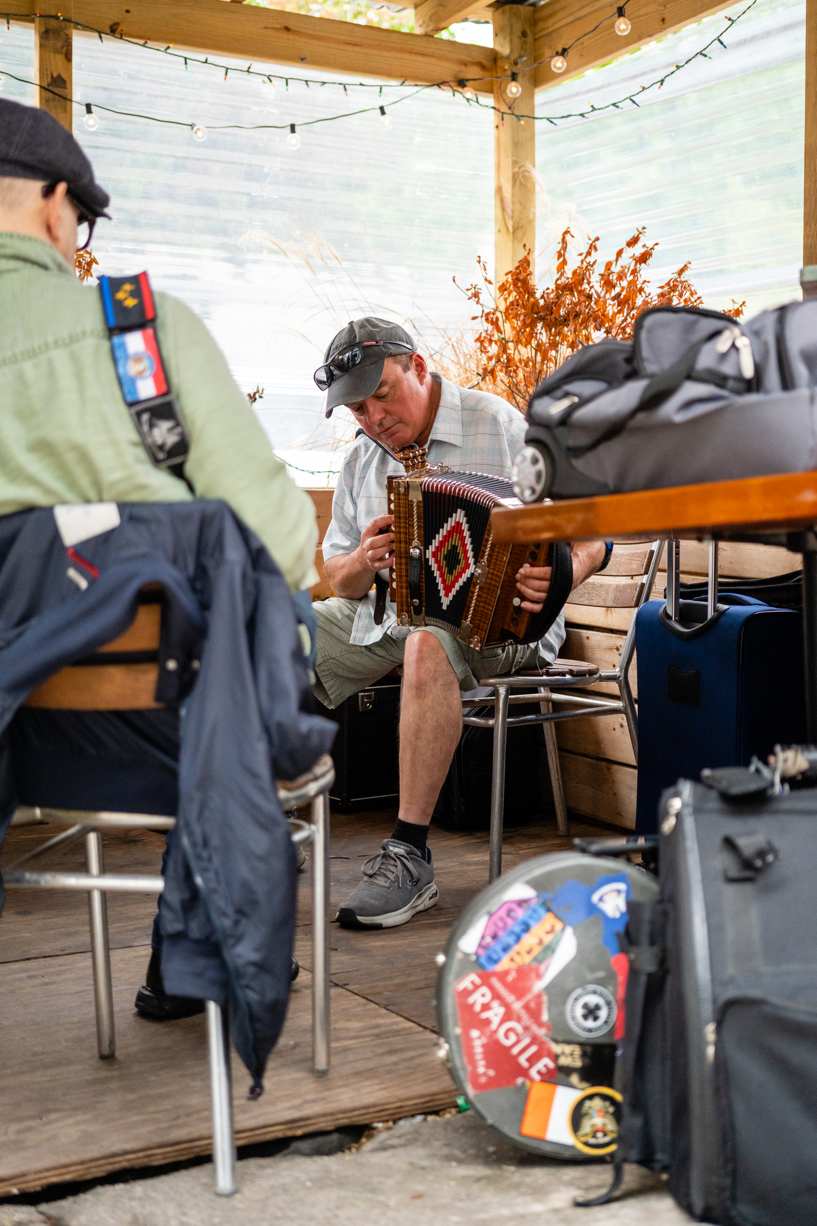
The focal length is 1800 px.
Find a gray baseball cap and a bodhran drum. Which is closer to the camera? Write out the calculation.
Gray baseball cap: pixel (367, 362), depth ≈ 361.4 cm
Bodhran drum: pixel (543, 1002), depth ≈ 241.7 cm
Depths: 241.7 < 361.4
Closer: bodhran drum
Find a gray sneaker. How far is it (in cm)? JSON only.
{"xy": [391, 888], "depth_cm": 333.4}
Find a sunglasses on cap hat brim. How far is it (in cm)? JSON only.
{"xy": [349, 360], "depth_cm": 362.3}
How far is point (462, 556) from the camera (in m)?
3.388
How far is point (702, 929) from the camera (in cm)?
228.5
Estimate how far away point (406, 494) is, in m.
3.455
